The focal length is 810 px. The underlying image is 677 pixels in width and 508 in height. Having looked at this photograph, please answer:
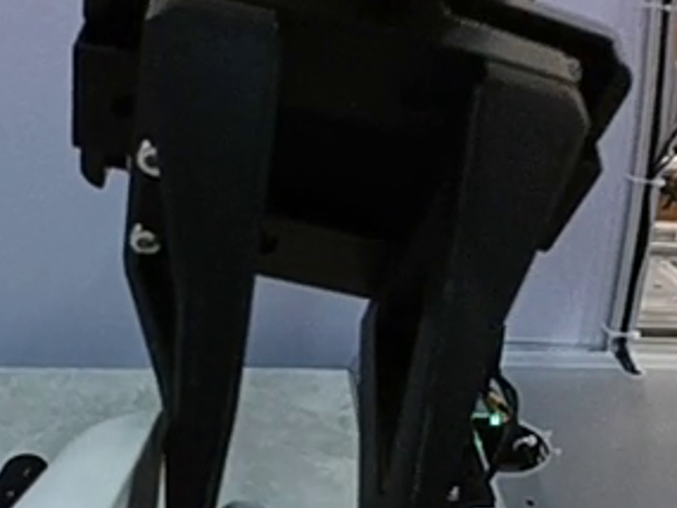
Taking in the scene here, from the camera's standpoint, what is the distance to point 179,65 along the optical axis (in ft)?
0.367

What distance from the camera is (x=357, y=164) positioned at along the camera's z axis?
15.3cm

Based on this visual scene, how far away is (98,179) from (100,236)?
0.686m

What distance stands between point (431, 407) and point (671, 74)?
0.788 meters

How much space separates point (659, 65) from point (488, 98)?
0.758 metres

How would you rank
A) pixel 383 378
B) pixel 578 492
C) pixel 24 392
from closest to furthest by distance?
pixel 383 378 → pixel 578 492 → pixel 24 392

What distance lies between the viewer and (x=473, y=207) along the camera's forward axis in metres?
0.116

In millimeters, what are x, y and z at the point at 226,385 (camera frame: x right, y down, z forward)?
(-15, 17, 104)

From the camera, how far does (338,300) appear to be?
33.98 inches

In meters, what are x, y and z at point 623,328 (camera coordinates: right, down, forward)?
(0.325, 0.077, 0.882)

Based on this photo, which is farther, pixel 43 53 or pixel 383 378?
pixel 43 53

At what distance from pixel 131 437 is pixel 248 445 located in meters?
0.598

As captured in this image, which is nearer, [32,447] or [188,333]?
[188,333]

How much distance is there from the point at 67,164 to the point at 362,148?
2.322ft

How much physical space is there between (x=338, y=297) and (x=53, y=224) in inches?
12.30

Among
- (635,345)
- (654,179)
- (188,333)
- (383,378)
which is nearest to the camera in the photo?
(188,333)

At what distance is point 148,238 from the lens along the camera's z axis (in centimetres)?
15.0

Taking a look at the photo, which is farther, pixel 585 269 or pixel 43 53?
pixel 585 269

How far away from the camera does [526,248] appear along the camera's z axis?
11.7cm

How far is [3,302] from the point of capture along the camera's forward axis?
0.837m

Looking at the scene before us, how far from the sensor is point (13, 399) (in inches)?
28.70

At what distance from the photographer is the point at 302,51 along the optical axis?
12.7 centimetres

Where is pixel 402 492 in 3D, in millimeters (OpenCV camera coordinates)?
(9, 33, 109)
